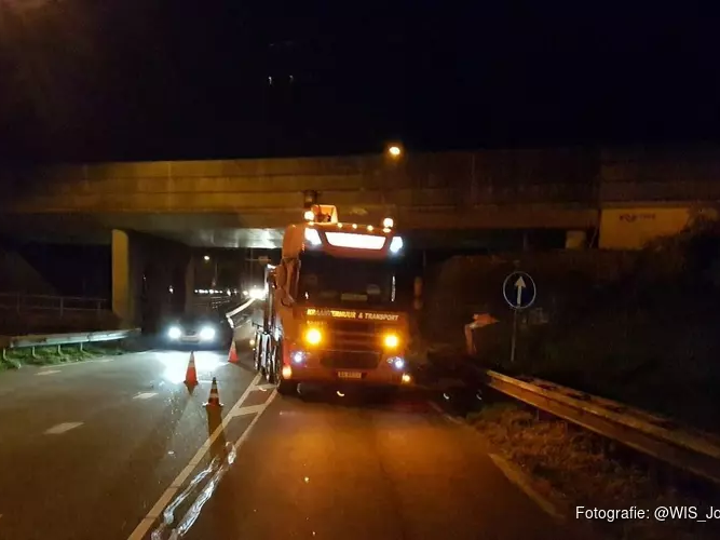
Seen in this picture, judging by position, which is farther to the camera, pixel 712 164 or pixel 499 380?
pixel 712 164

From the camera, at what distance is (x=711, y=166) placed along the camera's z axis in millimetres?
27368

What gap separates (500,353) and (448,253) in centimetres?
2426

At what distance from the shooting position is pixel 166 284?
43.9 m

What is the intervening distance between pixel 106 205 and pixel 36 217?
4014 mm

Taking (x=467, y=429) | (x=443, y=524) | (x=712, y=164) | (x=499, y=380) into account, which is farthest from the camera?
(x=712, y=164)

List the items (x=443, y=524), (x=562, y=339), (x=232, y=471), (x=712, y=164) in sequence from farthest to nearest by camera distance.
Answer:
1. (x=712, y=164)
2. (x=562, y=339)
3. (x=232, y=471)
4. (x=443, y=524)

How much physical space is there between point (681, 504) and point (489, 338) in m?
18.5

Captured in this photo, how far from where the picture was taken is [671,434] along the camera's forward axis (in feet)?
26.0

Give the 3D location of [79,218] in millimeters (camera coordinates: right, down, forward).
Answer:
(-12428, -2271, 33957)

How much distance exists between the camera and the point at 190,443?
1079 centimetres

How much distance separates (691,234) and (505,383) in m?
8.27

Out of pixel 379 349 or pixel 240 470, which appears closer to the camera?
pixel 240 470

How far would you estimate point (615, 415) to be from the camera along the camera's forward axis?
946cm

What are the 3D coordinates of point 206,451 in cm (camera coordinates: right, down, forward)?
(-204, 242, 1023)

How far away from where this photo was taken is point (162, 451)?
1013 cm

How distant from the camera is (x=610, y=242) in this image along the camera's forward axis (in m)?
28.3

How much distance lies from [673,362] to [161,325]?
101ft

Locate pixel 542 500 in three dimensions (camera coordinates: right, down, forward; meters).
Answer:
(1.95, 2.46, 8.29)

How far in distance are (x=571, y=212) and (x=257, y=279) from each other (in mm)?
38075

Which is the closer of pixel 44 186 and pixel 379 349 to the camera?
pixel 379 349

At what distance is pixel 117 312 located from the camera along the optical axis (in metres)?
36.7

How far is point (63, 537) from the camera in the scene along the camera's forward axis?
648 cm
